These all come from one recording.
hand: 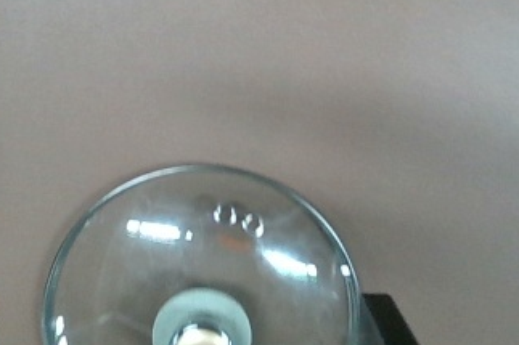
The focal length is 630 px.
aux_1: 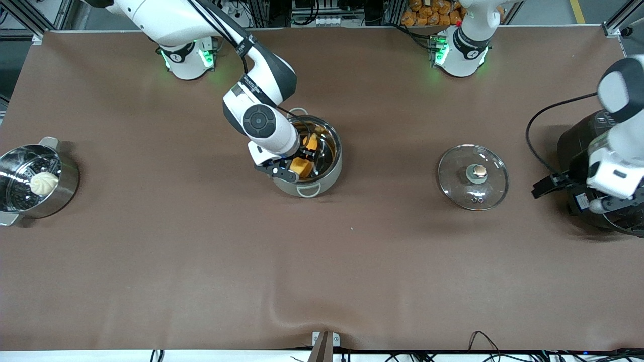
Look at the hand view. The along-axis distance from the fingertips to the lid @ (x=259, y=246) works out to 300 mm.
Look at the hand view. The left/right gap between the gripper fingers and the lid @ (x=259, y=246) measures 43 mm to the right.
